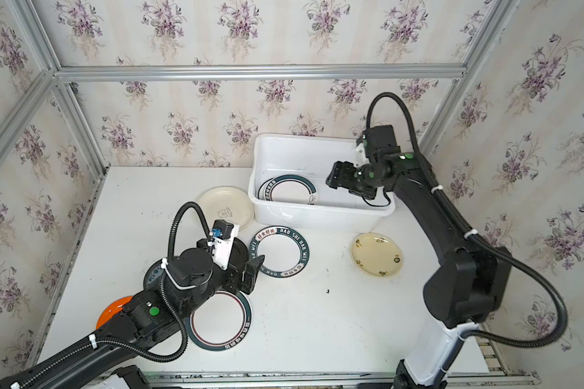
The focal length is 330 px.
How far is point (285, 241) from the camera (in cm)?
103.0
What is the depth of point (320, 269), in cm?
96.5
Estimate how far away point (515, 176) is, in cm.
84.6
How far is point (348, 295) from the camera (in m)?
0.919
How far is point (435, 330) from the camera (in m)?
0.553
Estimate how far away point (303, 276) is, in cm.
95.3
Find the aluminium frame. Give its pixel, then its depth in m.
(461, 72), 0.988 m
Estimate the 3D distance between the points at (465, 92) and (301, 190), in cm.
58.5
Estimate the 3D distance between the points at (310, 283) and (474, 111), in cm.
71.4
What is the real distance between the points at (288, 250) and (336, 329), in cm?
26.0
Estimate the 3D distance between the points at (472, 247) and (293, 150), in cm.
71.8
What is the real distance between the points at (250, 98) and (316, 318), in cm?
71.5
